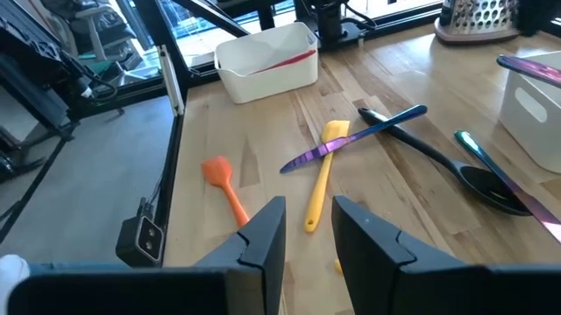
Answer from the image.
**Question:** Gripper needs to go left or right to reach the iridescent purple utensil seen at (417, 110)?
**Answer:** right

**Question:** What's the approach distance from the fingertips to the black ladle seen at (478, 179)?
**Answer:** ~7.8 inches

**Question:** sideways offset the yellow spatula seen at (336, 129) vs gripper
**Answer:** right by 2.7 inches

